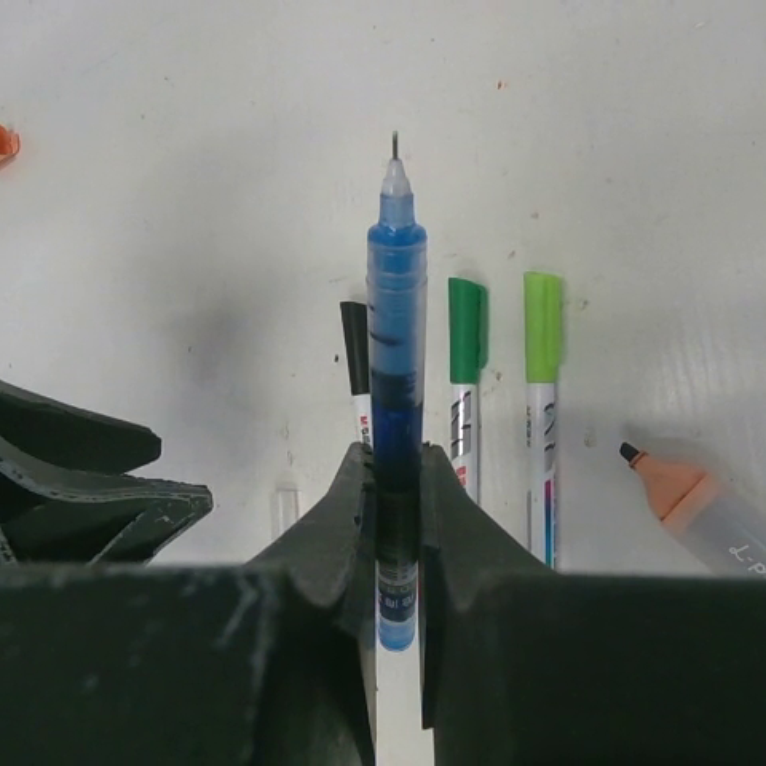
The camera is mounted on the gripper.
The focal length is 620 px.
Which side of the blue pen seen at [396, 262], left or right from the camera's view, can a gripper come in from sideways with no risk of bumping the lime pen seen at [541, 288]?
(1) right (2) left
(2) left
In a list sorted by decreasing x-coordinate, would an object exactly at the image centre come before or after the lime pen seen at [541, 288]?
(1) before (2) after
(2) after
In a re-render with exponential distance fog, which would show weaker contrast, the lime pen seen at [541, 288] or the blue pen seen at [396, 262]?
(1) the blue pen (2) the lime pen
(2) the lime pen
